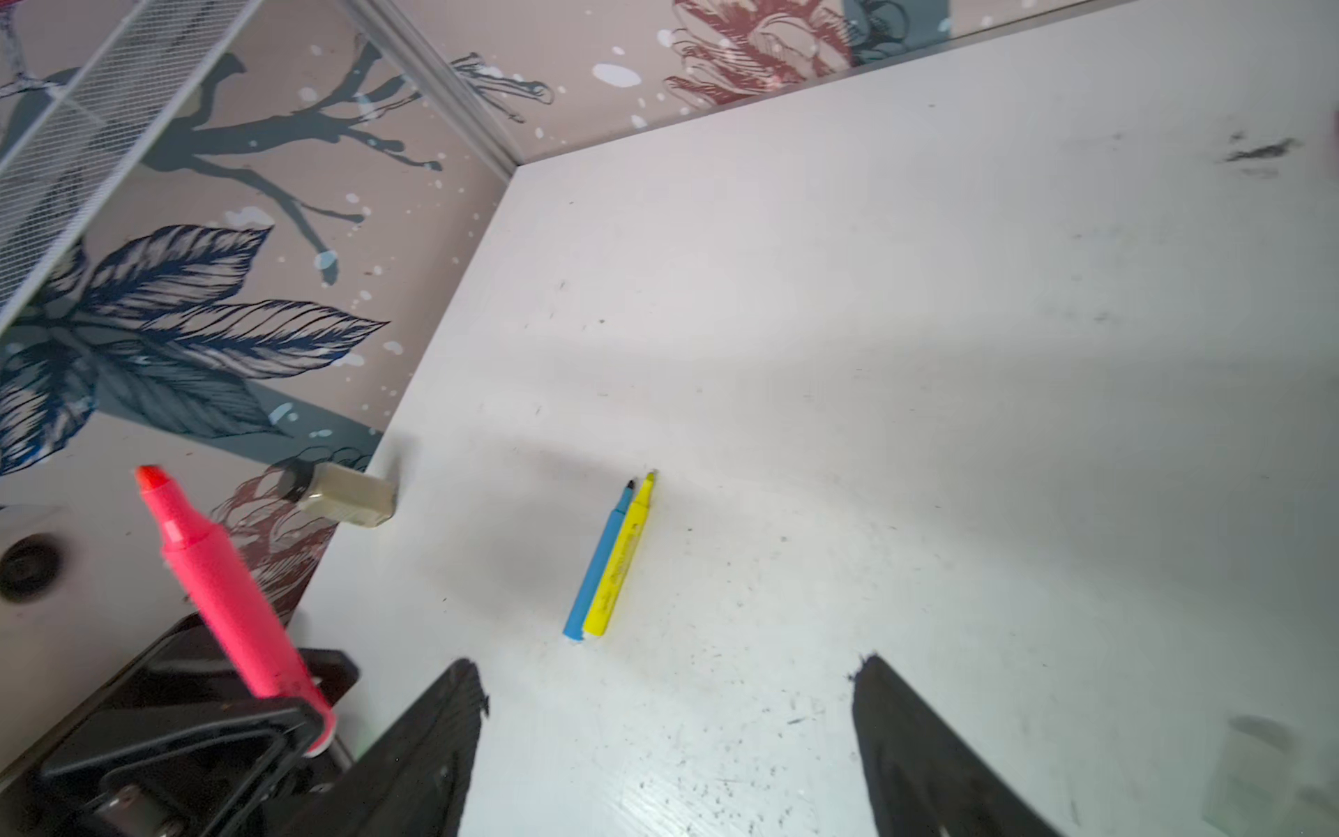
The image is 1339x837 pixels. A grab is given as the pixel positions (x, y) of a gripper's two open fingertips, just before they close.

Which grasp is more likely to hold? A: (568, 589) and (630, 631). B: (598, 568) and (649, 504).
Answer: A

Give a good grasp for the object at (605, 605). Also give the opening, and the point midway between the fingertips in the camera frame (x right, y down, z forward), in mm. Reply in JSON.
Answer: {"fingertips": [[598, 531], [644, 560]], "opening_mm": 53, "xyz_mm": [-37, 98, 369]}

